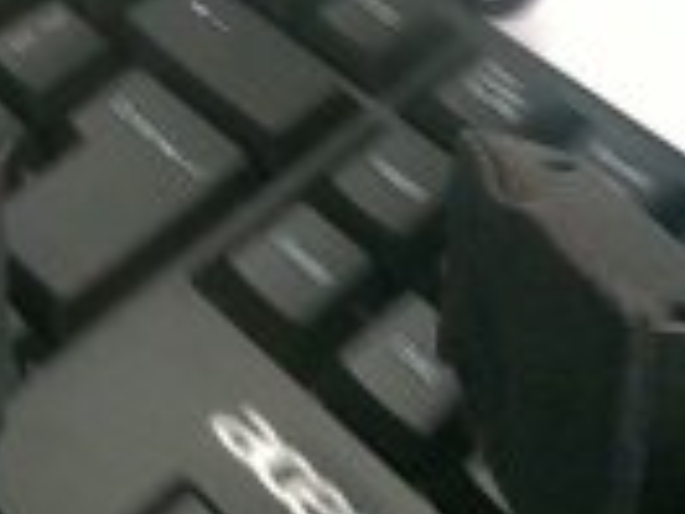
Operator: Give the depth of the spot at (225, 2) relative to the camera. In cm, please. Just the number.
Robot: 16.8
Operator: How far from the spot at (345, 23) is the spot at (251, 277), in cm? Just the number.
Robot: 4.6
Operator: depth of the spot at (661, 433)
In cm, please. Just the number.
Robot: 7.7
Operator: Given the spot at (251, 277) and the spot at (345, 80), return the one closer to the camera.
Robot: spot at (251, 277)
Operator: Distance, the spot at (402, 210) to the spot at (345, 80), in cm? Just the number.
Robot: 2.5
Operator: Depth ordering question: the spot at (70, 495) in front of the spot at (345, 23) relative to the camera?
Robot: Yes
Operator: Is the spot at (402, 210) in excess of 8 centimetres from the lens?
Robot: Yes
